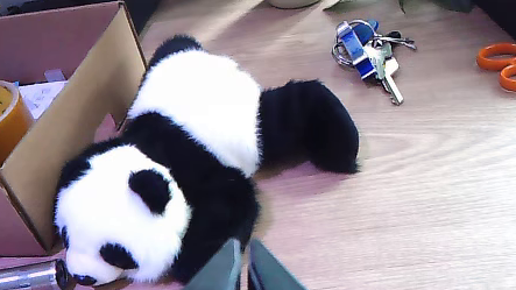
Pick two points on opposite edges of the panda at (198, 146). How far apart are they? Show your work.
Physical size ≈ 16.7 cm
Opposite edges: (60, 237), (300, 80)
Apparent size = sqrt((300 - 60)^2 + (237 - 80)^2) = 287 px
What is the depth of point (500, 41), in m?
0.395
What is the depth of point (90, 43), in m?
0.446
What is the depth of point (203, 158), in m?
0.288
